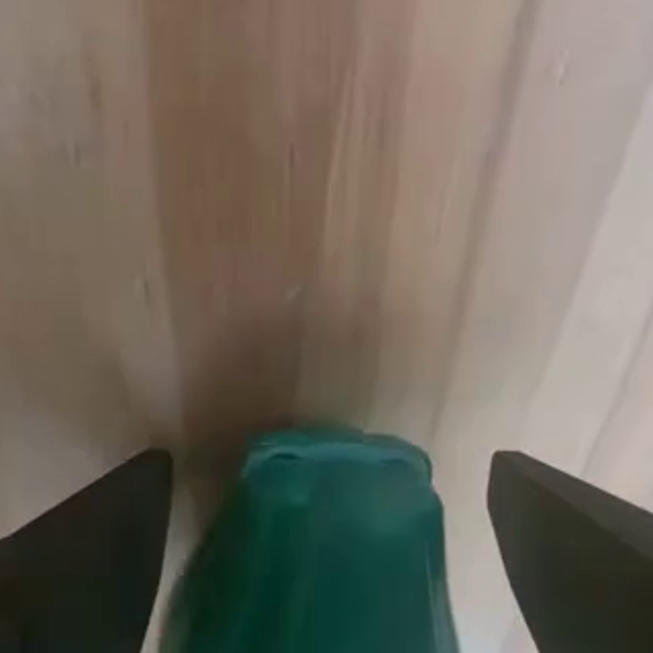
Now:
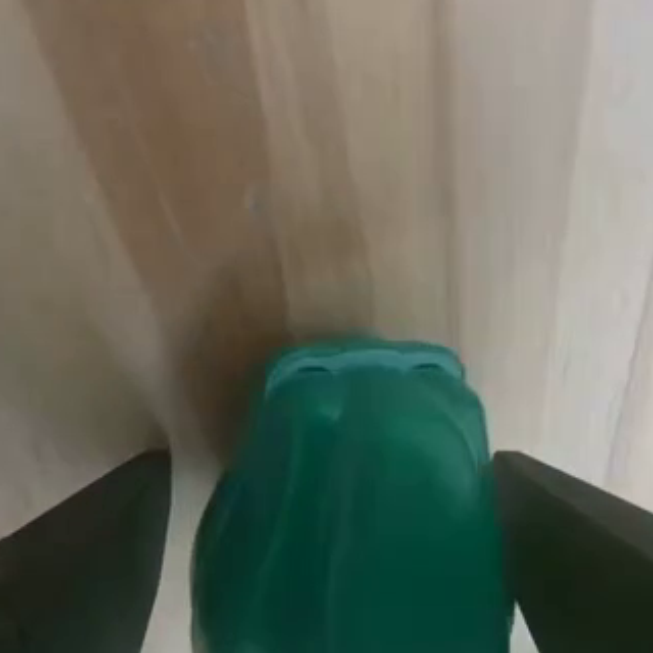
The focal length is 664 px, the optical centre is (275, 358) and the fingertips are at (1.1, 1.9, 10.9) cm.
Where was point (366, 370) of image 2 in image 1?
[335, 461]
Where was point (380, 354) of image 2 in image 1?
[352, 447]
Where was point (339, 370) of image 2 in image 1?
[311, 459]
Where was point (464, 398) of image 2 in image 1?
[425, 493]
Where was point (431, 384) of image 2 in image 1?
[396, 478]
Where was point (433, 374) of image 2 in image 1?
[399, 469]
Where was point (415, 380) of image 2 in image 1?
[380, 473]
